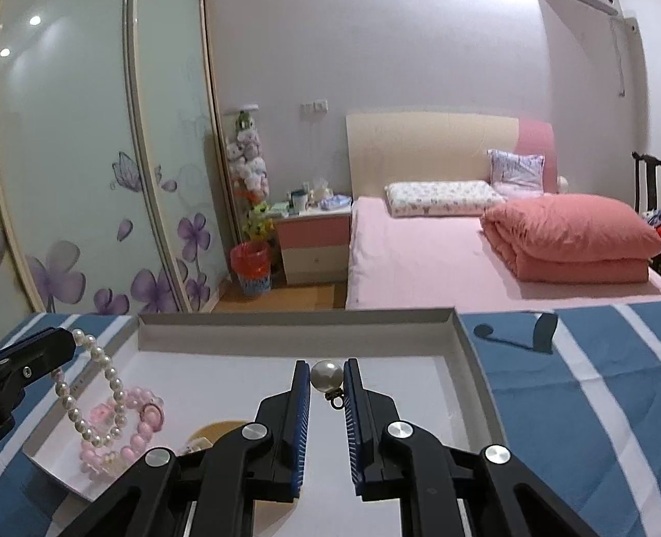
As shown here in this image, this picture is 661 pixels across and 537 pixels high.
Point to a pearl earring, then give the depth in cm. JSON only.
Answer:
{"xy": [326, 374], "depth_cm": 12.4}

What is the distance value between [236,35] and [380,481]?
8.098 feet

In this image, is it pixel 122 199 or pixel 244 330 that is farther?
pixel 122 199

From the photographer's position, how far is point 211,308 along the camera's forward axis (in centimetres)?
187.1

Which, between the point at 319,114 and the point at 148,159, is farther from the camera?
the point at 319,114

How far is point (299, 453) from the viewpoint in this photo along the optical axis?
0.069m

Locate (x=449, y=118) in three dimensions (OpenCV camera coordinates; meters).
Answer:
(0.768, -0.981, 1.794)

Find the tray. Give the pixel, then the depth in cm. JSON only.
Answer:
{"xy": [297, 329], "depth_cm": 28.3}

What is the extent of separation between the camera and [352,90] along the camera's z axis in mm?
1844

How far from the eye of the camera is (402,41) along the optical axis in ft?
5.468

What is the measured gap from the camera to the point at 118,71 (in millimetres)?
1001

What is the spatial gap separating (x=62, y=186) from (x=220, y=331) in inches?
41.59

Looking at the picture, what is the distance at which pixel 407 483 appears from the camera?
0.058 metres

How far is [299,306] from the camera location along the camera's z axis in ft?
5.959

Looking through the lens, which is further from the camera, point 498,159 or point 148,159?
point 498,159

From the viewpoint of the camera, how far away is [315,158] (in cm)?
204.9

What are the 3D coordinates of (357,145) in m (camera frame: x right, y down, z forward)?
(0.172, -0.789, 1.933)

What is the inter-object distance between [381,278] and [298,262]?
982 millimetres

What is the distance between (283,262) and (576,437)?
1935 millimetres

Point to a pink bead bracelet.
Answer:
(122, 437)
